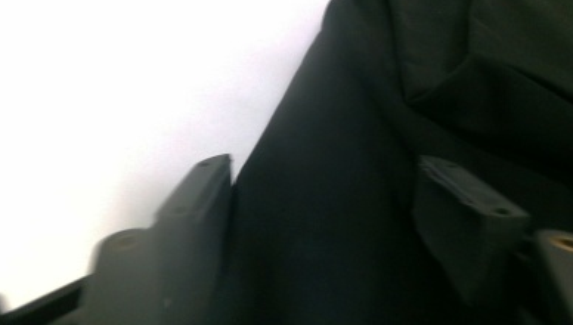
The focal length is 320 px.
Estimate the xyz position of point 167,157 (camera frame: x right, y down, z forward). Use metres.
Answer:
(-0.044, -0.002, 0.120)

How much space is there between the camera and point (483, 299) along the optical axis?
0.07 metres

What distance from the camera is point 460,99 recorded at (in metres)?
0.14

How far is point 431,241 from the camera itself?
90mm

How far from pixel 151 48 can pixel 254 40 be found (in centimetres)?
4.7

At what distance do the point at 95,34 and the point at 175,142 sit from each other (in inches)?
2.97

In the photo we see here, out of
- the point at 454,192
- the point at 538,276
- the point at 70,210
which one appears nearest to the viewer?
the point at 538,276

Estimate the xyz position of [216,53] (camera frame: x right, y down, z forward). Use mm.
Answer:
(-31, -49, 145)

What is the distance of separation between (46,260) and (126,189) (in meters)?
0.03

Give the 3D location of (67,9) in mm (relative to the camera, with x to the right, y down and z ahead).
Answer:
(-108, -75, 159)

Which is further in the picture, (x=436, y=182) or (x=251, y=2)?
(x=251, y=2)

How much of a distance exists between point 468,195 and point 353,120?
3.09 inches

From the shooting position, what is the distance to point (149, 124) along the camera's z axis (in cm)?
12.7

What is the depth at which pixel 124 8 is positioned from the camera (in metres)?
0.16

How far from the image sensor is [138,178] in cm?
11.6

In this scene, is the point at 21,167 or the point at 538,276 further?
the point at 21,167

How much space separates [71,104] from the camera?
0.13 meters

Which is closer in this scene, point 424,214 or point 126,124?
point 424,214

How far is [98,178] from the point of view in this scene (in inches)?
4.57

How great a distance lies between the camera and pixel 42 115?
12.9 centimetres

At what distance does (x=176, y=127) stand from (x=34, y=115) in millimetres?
57

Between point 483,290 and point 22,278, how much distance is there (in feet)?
0.39

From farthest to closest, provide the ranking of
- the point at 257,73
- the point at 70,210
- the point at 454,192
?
1. the point at 257,73
2. the point at 70,210
3. the point at 454,192
